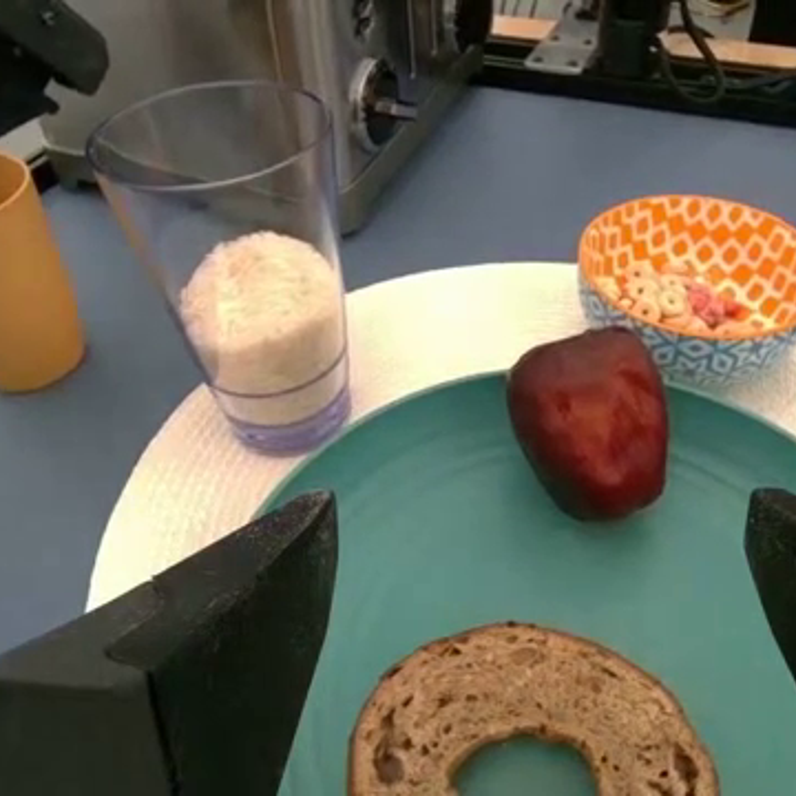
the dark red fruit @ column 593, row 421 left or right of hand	Right
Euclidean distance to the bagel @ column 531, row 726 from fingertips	14.2 cm
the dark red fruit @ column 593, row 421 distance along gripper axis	15.1 cm
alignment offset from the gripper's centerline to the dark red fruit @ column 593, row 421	Right by 3.4 cm, then down by 4.0 cm
